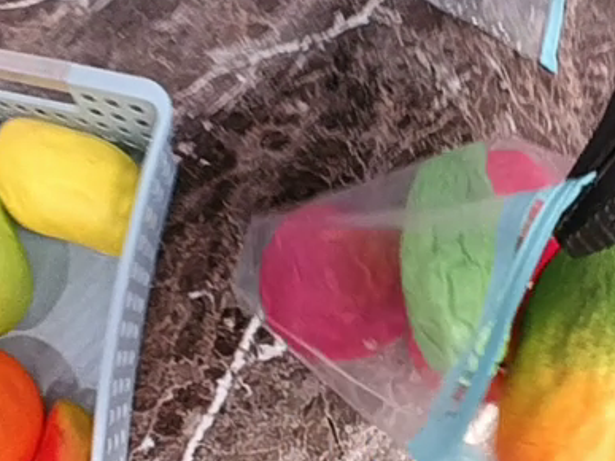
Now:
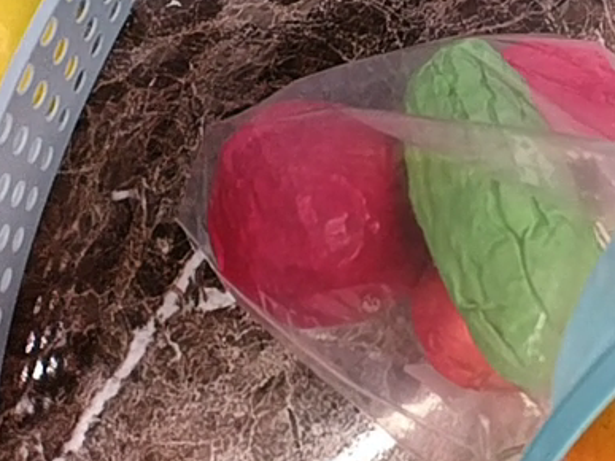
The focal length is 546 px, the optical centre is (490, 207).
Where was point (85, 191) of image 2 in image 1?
[170, 296]
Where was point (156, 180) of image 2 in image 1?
[217, 282]
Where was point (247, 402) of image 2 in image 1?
[299, 417]
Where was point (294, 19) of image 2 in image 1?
[287, 160]
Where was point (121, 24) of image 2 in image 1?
[173, 185]
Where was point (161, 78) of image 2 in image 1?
[206, 215]
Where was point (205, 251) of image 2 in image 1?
[257, 322]
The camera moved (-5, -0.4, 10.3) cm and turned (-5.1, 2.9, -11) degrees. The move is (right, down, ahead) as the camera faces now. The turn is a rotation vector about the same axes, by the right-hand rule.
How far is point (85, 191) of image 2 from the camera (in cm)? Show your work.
Same point in image 1: (170, 296)
Lens distortion: too large to triangulate
Depth ≈ 16.8 cm
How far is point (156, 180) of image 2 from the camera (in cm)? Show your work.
Same point in image 1: (217, 282)
Lens distortion: too large to triangulate
Depth ≈ 18.2 cm
